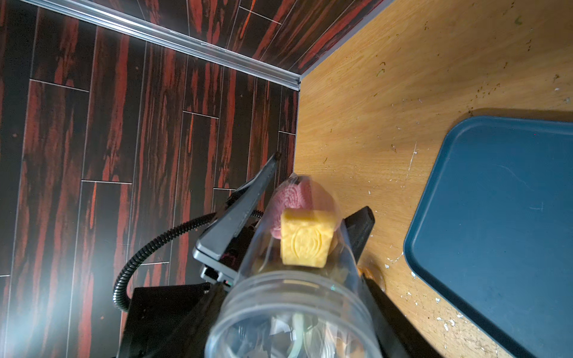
Prompt: Quick one: depth of the spot at pixel (x=218, y=337), in meters? Format: JSON
Response: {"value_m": 0.071}

Prompt: farther from camera: the spot at pixel (x=434, y=124) or the spot at pixel (x=527, y=283)? Format: JSON
Response: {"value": "spot at pixel (x=434, y=124)"}

Prompt: distance from camera to the spot at pixel (x=509, y=82), in meters? Format: JSON
Response: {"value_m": 0.234}

Prompt: Is it the spot at pixel (x=363, y=212) or the spot at pixel (x=106, y=62) that's farther from the camera? Format: JSON
Response: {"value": "spot at pixel (x=106, y=62)"}

